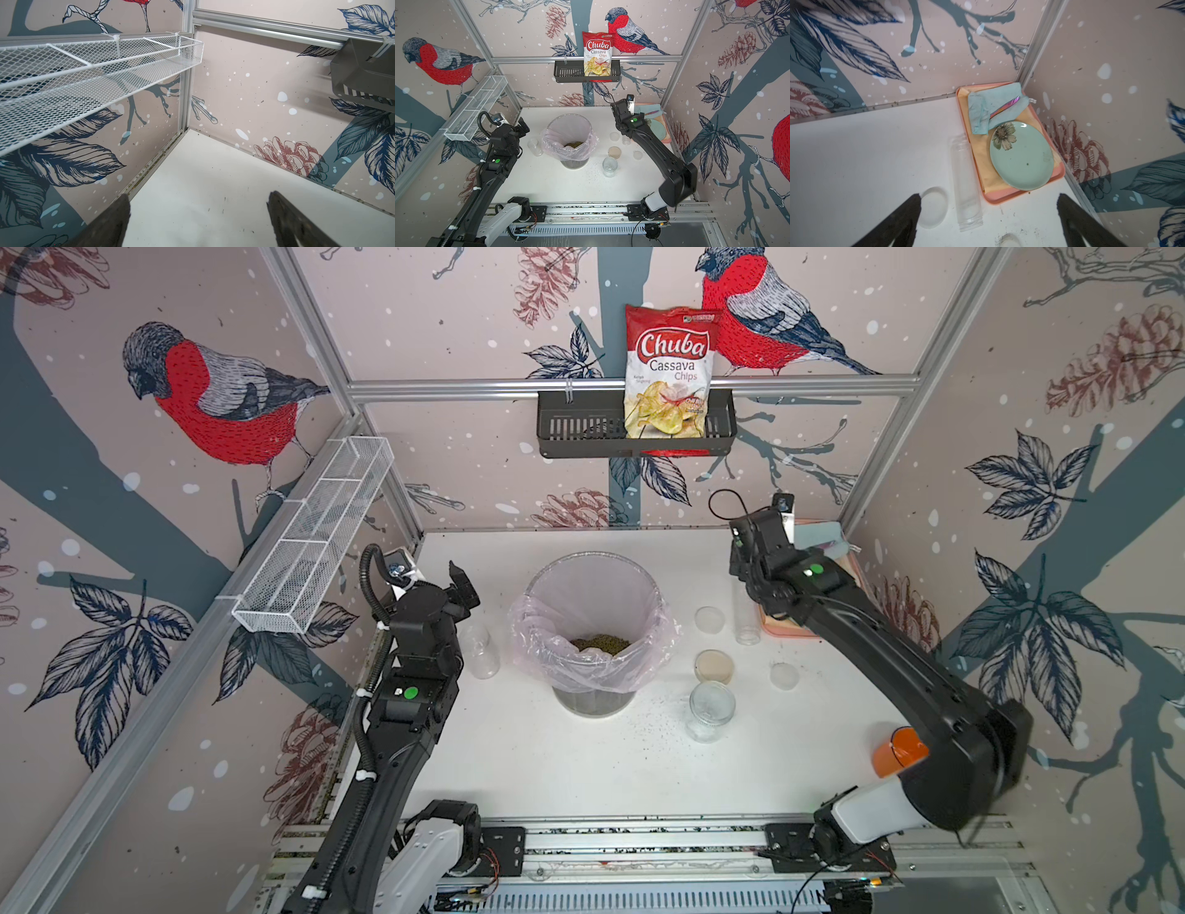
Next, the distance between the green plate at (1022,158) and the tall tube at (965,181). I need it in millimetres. Approximately 175 millimetres.
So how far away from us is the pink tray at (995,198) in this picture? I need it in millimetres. Looks like 353 millimetres.
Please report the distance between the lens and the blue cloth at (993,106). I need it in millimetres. I'd estimate 496 millimetres.
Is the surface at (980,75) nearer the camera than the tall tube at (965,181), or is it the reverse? The tall tube at (965,181), I think.
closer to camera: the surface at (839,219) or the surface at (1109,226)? The surface at (839,219) is in front.
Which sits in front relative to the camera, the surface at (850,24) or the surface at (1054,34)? The surface at (850,24) is closer to the camera.
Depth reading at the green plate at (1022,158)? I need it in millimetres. Around 414 millimetres.
